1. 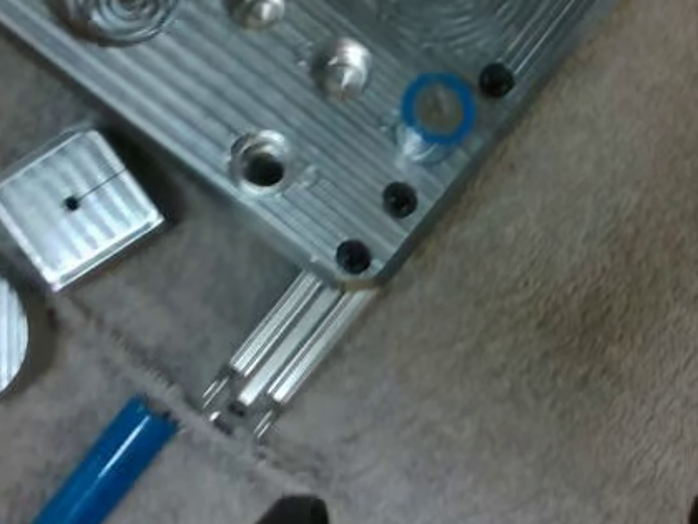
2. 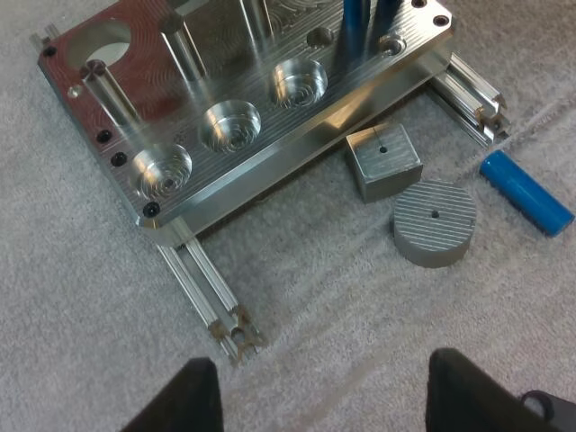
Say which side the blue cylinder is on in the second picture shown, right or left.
right
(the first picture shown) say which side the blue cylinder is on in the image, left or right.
left
